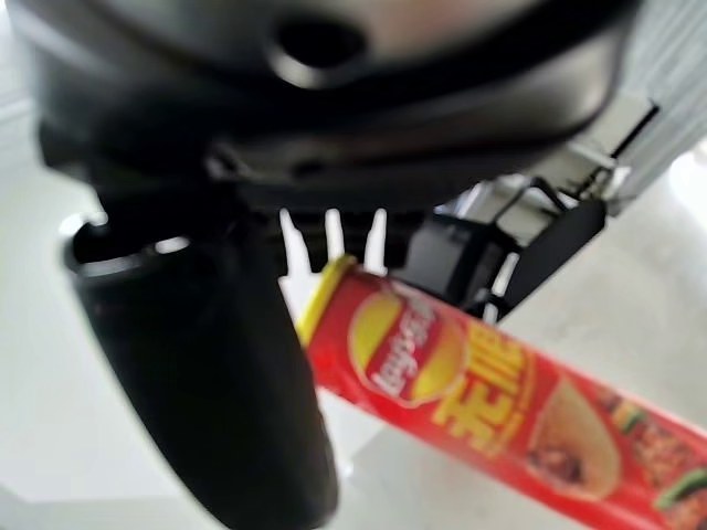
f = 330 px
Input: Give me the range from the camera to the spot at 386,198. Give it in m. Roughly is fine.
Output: It's roughly 0.06 m from the lens.
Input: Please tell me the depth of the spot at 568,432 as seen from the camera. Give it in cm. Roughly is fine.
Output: Somewhere near 10 cm.
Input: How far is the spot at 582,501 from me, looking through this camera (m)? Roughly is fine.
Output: 0.10 m or so.
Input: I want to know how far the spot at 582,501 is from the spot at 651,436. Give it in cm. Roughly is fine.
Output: My estimate is 3 cm.
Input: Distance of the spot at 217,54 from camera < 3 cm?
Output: no
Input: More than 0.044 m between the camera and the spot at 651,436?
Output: yes
